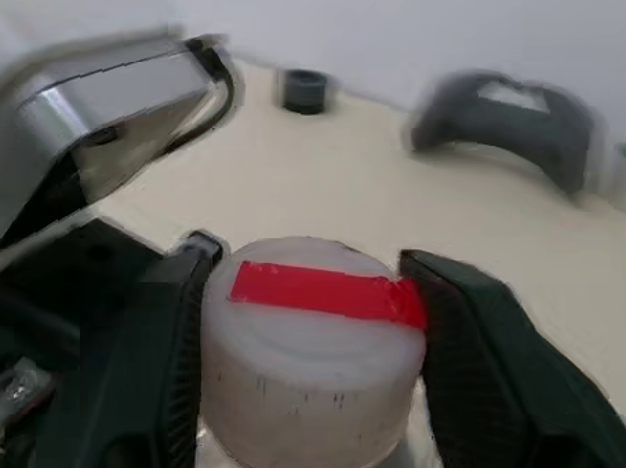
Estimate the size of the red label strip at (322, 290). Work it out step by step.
Physical span ≈ 3.1 cm
Endpoints: (236, 278), (421, 305)
Span in the image = √((421 − 236)² + (305 − 278)²) = 187 px
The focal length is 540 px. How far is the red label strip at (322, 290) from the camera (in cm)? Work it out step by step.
Depth = focal length × physical span / span in the image = 540 × 3.1 / 187 = 9.0 cm
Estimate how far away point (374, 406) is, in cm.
8.1
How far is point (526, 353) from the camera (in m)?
0.066
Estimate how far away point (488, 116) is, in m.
0.521
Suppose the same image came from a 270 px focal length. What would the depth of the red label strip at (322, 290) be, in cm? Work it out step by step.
Depth = focal length × physical span / span in the image = 270 × 3.1 / 187 = 4.5 cm
